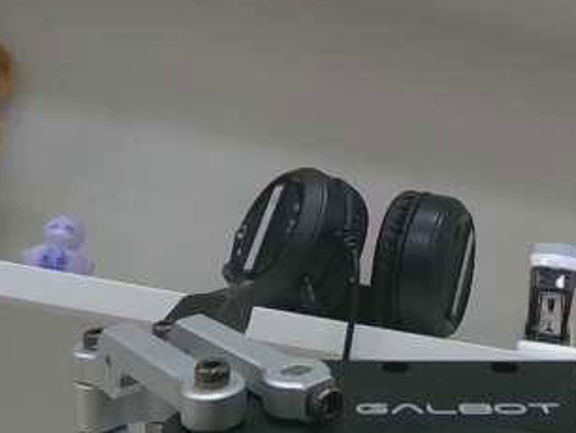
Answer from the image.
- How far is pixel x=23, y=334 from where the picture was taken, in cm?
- It's 64.8 centimetres away.
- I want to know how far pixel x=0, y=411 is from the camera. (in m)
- Close to 0.638 metres.
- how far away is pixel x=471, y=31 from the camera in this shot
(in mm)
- I'd estimate 703 millimetres.
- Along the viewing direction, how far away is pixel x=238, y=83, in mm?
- Close to 691 millimetres.
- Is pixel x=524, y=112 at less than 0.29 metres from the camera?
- Nope.
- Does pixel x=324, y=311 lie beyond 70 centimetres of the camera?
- Nope.
